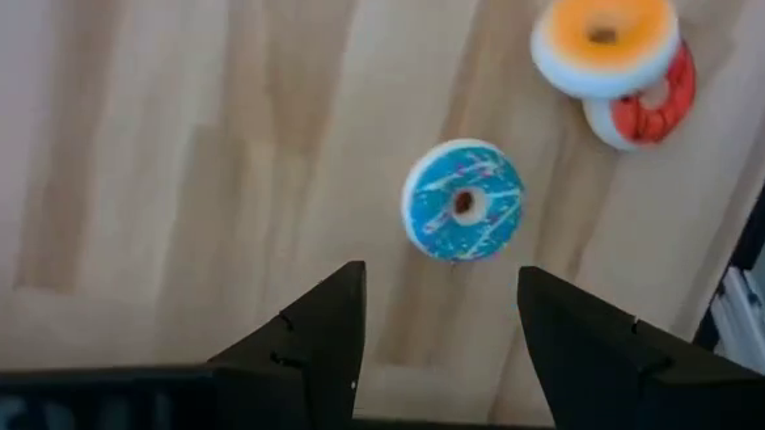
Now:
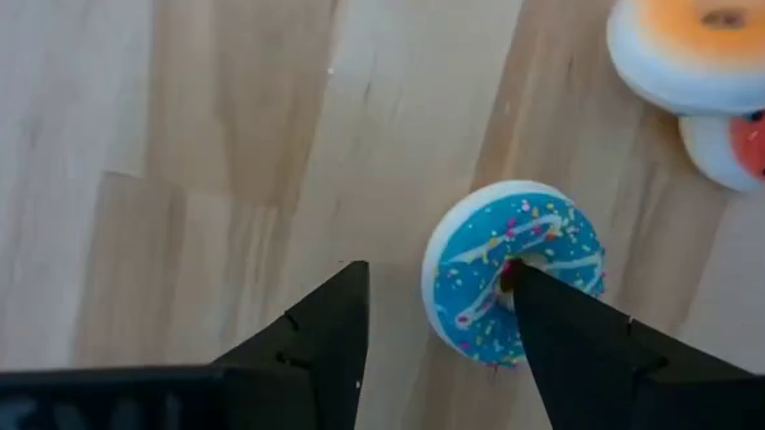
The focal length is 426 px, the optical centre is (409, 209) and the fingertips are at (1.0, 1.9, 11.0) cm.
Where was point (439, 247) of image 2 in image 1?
[413, 181]
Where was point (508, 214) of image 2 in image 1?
[459, 160]
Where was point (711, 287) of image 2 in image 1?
[608, 219]
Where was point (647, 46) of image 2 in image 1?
[556, 55]
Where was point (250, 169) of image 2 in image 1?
[289, 127]
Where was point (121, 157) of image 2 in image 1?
[203, 111]
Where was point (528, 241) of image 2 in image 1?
[471, 178]
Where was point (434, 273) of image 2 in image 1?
[409, 197]
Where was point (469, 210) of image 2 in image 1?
[433, 157]
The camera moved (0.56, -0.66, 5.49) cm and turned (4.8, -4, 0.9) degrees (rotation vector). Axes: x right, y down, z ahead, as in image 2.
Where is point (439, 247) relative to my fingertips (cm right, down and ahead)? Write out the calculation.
In image 1: (413, 181)
Lens distortion: small
Corrected for the turn = (413, 181) rotated by (-4.8, 4, -0.9) degrees = (443, 216)
Shift in y = 216 - 247 = -31 px
Pixels from centre = 216 - 209 = 7 px
Depth = (focal length × move down - pixels from centre × move ahead) / shift = (426 × (-0.66) - 7 × 5.49) / (-31) = (-281.16 - 38.43) / (-31) = -319.59 / (-31) = 10.3 cm
Right of the camera = (x - centre x) × depth / focal length = (439 - 409) × 10.3 / 426 = 0.7 cm
Down from the camera = (y - centre y) × depth / focal length = (247 - 209) × 10.3 / 426 = 0.9 cm
From the fingertips = (right, down, depth) - fingertips = (0.7, 0.9, 10.3) - (1.0, 1.9, 11.0) = (-0.3, -1.0, -0.7) cm
Would the fingertips close on that exact spot? maybe
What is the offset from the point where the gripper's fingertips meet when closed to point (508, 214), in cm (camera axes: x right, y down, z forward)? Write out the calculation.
In image 1: (459, 160)
Lens distortion: small, but the point shifts too little to triangulate reliably
Depth by eye ≈ 10.4 cm
Right of the camera = (x - centre x) × depth / focal length = (508 - 409) × 10.4 / 426 = 2.4 cm
Down from the camera = (y - centre y) × depth / focal length = (214 - 209) × 10.4 / 426 = 0.1 cm
From the fingertips = (right, down, depth) - fingertips = (2.4, 0.1, 10.4) - (1.0, 1.9, 11.0) = (1.4, -1.8, -0.6) cm
Would the fingertips close on that exact spot? no
